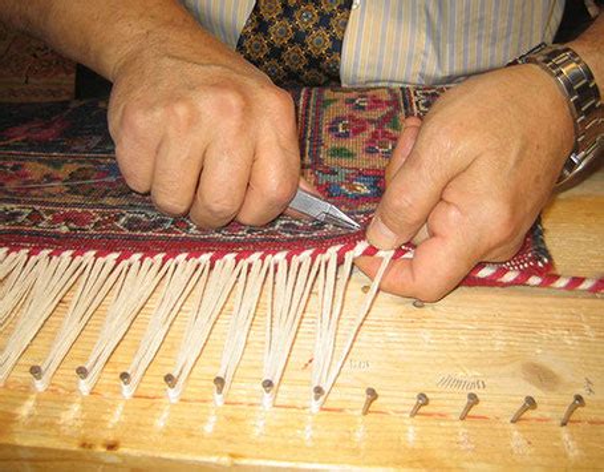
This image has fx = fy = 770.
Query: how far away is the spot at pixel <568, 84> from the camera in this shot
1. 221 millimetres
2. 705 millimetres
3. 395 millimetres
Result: 3. 395 millimetres
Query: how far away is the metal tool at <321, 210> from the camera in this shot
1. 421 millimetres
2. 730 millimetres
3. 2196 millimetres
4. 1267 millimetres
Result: 1. 421 millimetres
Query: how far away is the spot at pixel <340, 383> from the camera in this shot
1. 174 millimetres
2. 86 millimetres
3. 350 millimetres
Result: 3. 350 millimetres
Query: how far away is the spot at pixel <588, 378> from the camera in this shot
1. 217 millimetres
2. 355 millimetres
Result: 2. 355 millimetres
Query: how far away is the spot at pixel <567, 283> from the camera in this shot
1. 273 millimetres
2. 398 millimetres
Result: 2. 398 millimetres
